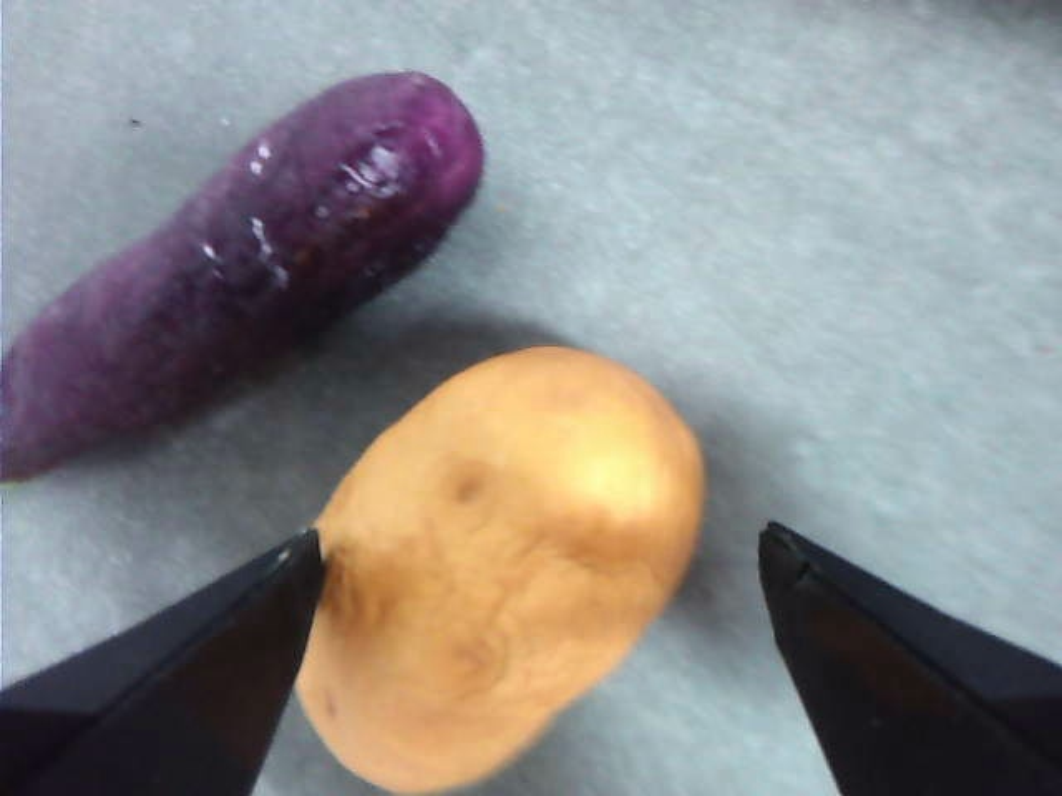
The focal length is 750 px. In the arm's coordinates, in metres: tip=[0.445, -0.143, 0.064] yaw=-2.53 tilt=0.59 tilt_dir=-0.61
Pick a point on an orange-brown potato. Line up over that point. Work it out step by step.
Orange-brown potato: pixel (515, 546)
Going straight down, the gripper lands at: (543, 551)
Offset right in the image ≈ -0.004 m
Offset up in the image ≈ 0.001 m
Image right, in the arm's axes = (cos(yaw), sin(yaw)) = (cos(-2.53), sin(-2.53)) = (-0.819, -0.574)
Image up, in the arm's axes = (-sin(yaw), cos(yaw)) = (0.574, -0.819)
Move = offset right × image right + offset up × image up = -0.004 × (-0.819, -0.574) + 0.001 × (0.574, -0.819) = (0.004, 0.001) m
New position = tip + move = (0.445, -0.143) + (0.004, 0.001) = (0.449, -0.142) m
Length of the move = √(0.004² + 0.001²) = 0.004 m
Lined up already (within 0.02 m)? 0.004 < 0.02, so yes
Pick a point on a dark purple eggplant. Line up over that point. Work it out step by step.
Dark purple eggplant: pixel (233, 267)
Going straight down, the gripper lands at: (543, 551)
Offset right in the image ≈ -0.072 m
Offset up in the image ≈ 0.063 m
Image right, in the arm's axes = (cos(yaw), sin(yaw)) = (cos(-2.53), sin(-2.53)) = (-0.819, -0.574)
Image up, in the arm's axes = (-sin(yaw), cos(yaw)) = (0.574, -0.819)
Move = offset right × image right + offset up × image up = -0.072 × (-0.819, -0.574) + 0.063 × (0.574, -0.819) = (0.095, -0.010) m
New position = tip + move = (0.445, -0.143) + (0.095, -0.010) = (0.540, -0.153) m
Length of the move = √(0.095² + (-0.010)²) = 0.096 m
Lined up already (within 0.02 m)? 0.096 ≥ 0.02, so no
